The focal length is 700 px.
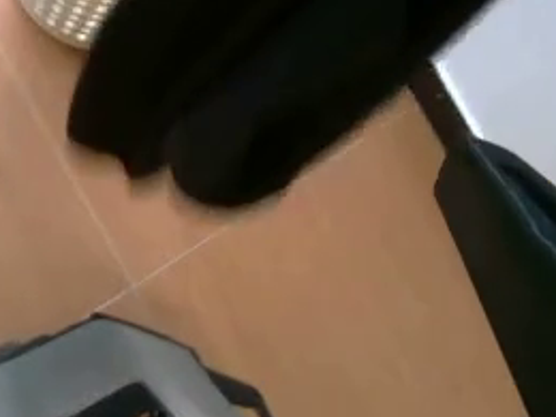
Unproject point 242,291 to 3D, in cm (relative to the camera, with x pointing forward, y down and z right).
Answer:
(127.2, 15.0, -6.7)

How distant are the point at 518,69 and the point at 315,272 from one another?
559 mm

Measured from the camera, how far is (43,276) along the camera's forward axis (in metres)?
1.073

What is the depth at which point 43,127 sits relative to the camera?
3.521 ft

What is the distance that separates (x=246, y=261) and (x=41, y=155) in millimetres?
423

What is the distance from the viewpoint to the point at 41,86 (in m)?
1.073

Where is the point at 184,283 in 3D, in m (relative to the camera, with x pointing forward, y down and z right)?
(1.210, 0.130, -0.164)

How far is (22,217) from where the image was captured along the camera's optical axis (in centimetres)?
105.4

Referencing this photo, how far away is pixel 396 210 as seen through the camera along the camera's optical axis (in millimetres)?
1469

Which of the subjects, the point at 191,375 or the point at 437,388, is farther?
the point at 437,388

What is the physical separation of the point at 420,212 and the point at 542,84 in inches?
12.96

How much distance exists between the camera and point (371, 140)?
145.3cm

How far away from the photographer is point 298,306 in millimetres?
1334

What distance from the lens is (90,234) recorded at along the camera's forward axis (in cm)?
111.5

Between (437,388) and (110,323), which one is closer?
(110,323)

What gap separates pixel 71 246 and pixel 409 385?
0.730 m

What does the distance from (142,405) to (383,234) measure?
0.661 m

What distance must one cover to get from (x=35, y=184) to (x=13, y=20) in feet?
0.880

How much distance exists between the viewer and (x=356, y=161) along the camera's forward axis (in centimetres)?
142.8

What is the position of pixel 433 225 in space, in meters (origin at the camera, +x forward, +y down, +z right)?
(1.506, 0.033, 0.305)
